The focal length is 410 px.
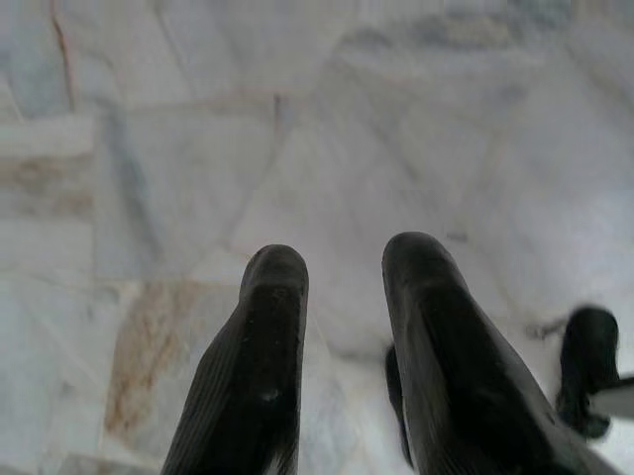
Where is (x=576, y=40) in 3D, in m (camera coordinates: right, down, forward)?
(0.416, -0.326, 0.649)

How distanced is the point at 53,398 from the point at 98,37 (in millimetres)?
704

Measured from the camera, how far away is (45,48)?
2.738ft

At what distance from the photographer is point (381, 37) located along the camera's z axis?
0.684m

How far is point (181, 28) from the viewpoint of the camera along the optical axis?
780 millimetres

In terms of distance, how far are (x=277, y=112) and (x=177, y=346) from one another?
43.3 centimetres

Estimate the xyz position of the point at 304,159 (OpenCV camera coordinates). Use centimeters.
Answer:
(-2.7, -13.5, 67.6)

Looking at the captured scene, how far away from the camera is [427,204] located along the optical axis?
25.45 inches

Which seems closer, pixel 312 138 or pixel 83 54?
pixel 312 138

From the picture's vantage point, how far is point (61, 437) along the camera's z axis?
2.238 feet

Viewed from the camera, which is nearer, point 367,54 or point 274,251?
point 274,251

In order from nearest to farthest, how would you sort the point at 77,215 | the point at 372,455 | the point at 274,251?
the point at 274,251
the point at 372,455
the point at 77,215

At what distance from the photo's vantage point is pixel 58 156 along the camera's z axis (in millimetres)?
800

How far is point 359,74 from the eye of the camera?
2.236ft

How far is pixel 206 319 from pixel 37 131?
0.552 meters

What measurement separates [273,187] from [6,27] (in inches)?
27.80

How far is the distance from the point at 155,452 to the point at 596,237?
2.575 ft

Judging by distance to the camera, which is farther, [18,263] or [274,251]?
[18,263]

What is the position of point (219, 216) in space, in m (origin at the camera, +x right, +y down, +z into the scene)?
(-0.172, -0.040, 0.685)

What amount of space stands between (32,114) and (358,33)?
26.90 inches

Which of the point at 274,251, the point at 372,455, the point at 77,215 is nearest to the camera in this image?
the point at 274,251

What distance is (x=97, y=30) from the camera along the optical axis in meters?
0.822

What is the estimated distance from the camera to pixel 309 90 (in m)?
0.689
